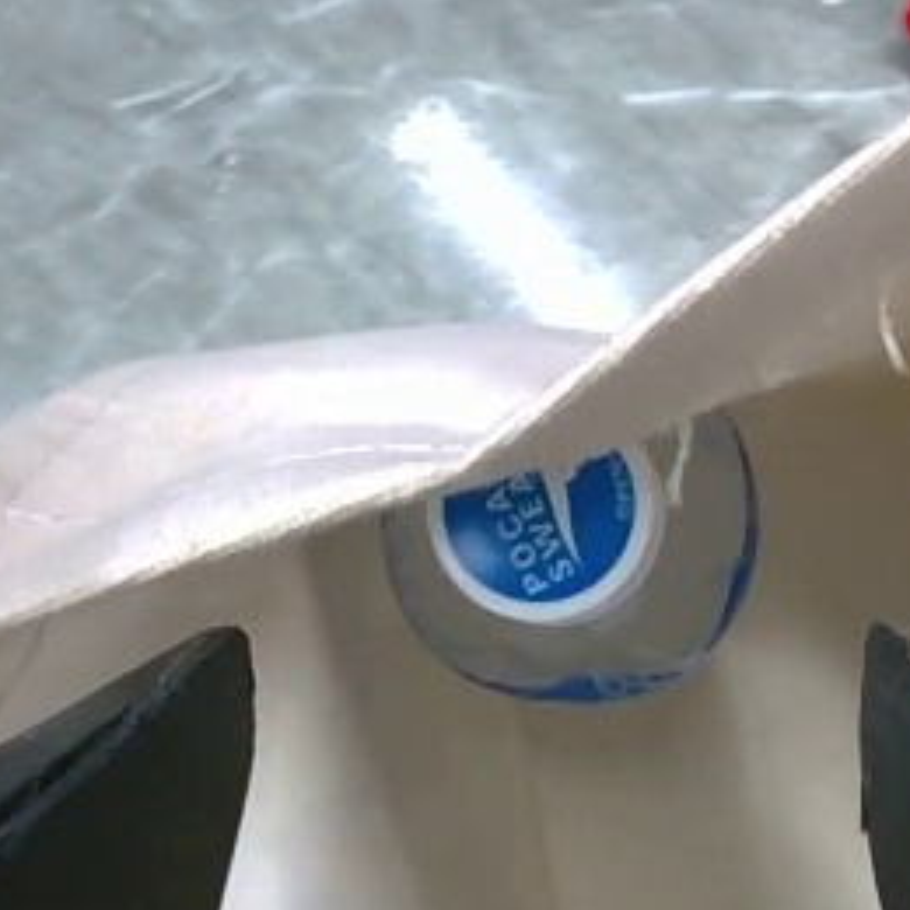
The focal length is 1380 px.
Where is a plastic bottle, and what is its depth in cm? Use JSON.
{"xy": [582, 586], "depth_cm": 17.7}
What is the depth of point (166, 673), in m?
0.129
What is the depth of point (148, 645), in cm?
18.3
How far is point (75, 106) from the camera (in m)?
0.402
